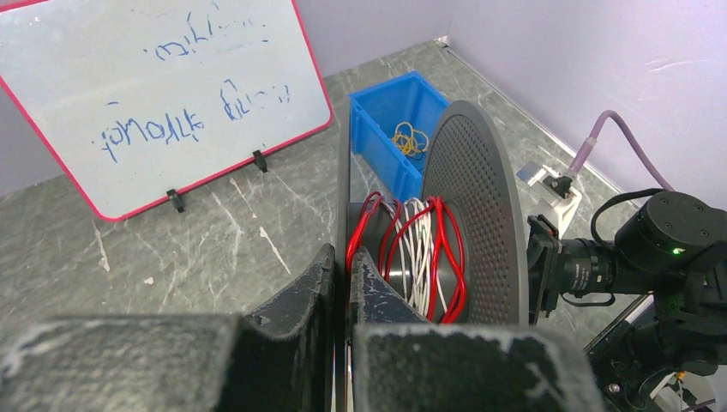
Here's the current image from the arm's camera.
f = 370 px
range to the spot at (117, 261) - 56 centimeters.
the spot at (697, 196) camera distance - 65 centimeters.
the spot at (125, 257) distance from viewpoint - 56 centimeters.
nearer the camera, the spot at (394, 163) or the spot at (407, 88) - The spot at (394, 163).
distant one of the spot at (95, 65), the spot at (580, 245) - The spot at (95, 65).
